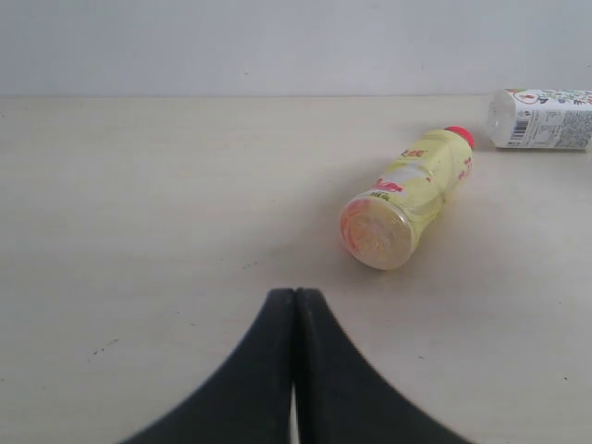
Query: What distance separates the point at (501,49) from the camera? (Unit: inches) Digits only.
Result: 25.6
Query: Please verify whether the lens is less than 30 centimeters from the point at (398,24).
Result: Nope
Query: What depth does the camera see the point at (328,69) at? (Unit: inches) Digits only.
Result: 25.5
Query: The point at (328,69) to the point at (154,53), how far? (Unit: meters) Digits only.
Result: 0.239
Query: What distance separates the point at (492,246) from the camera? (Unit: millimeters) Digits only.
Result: 401
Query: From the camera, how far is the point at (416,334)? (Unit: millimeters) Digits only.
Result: 321
